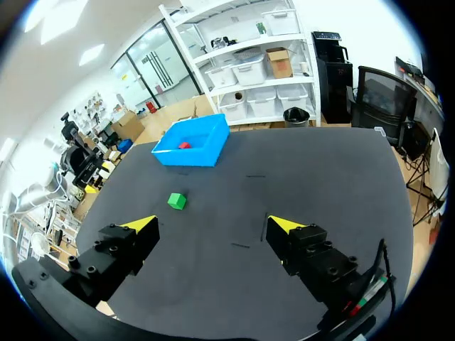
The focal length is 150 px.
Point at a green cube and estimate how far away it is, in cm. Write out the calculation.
Location: (178, 202)
Edge pixels: (169, 197), (185, 204)
Span in pixels = √((185 - 169)² + (204 - 197)²) = 17 px
Real span ≈ 4.3 cm
Distance from the camera = focal length × real span / span in pixels = 150 × 4.3 / 17 = 37.9 cm
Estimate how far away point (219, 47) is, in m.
1.072
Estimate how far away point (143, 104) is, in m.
3.857
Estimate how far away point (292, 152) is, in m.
0.343
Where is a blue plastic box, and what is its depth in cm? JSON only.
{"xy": [195, 131], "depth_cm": 55.1}
